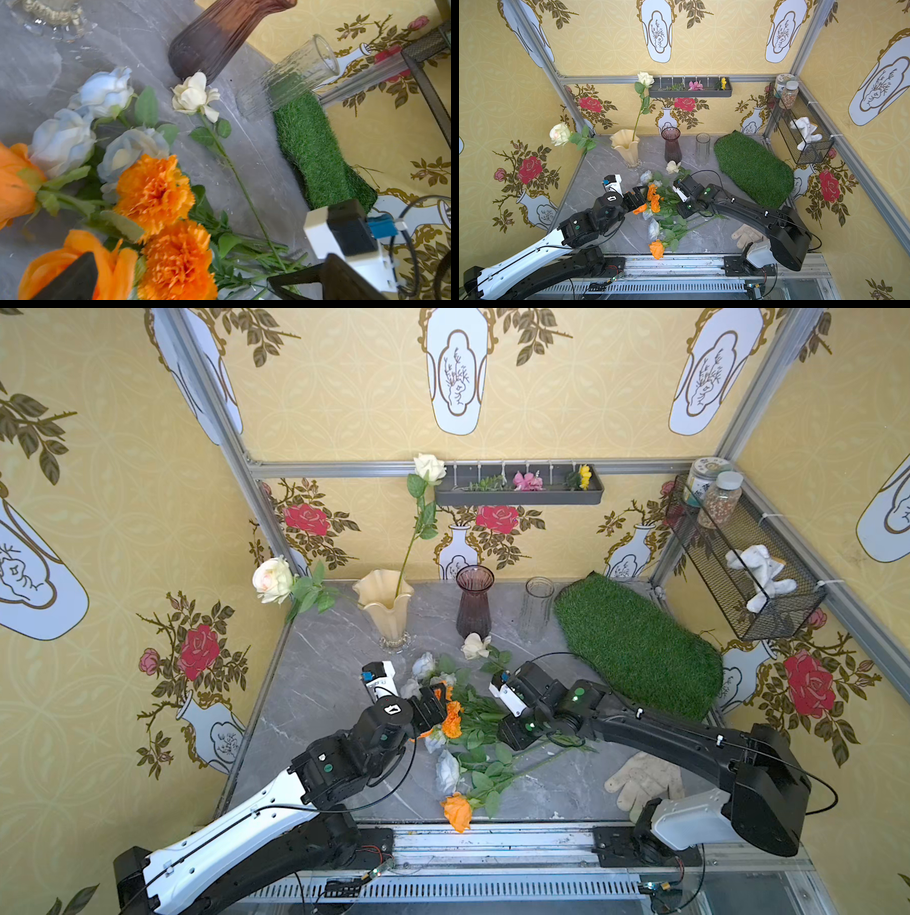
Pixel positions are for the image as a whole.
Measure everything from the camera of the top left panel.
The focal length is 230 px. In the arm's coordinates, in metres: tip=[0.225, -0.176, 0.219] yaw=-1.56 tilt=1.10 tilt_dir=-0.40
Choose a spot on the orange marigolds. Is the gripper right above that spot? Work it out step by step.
Orange marigolds: at (177, 274)
Going straight down, the gripper lands at: (129, 266)
Gap right in the picture ≈ 0.045 m
Gap up in the picture ≈ -0.005 m
Picture right, in the arm's axes = (cos(yaw), sin(yaw)) = (cos(-1.56), sin(-1.56)) = (0.011, -1.000)
Picture up, in the arm's axes = (-sin(yaw), cos(yaw)) = (1.000, 0.011)
Move = gap right × picture right + gap up × picture up = 0.045 × (0.011, -1.000) + (-0.005) × (1.000, 0.011) = (-0.005, -0.045) m
Goal = tip + move = (0.225, -0.176) + (-0.005, -0.045) = (0.220, -0.221) m
Length of the move = √((-0.005)² + (-0.045)²) = 0.045 m
Lined up (within 0.02 m)? 0.045 ≥ 0.02, so no
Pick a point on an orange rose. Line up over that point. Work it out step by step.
Orange rose: at (109, 274)
Going straight down, the gripper lands at: (129, 266)
Gap right in the picture ≈ -0.012 m
Gap up in the picture ≈ -0.004 m
Picture right, in the arm's axes = (cos(yaw), sin(yaw)) = (cos(-1.56), sin(-1.56)) = (0.011, -1.000)
Picture up, in the arm's axes = (-sin(yaw), cos(yaw)) = (1.000, 0.011)
Move = gap right × picture right + gap up × picture up = -0.012 × (0.011, -1.000) + (-0.004) × (1.000, 0.011) = (-0.004, 0.012) m
Goal = tip + move = (0.225, -0.176) + (-0.004, 0.012) = (0.221, -0.164) m
Length of the move = √((-0.004)² + 0.012²) = 0.013 m
Lined up to begin with (within 0.02 m)? 0.013 < 0.02, so yes
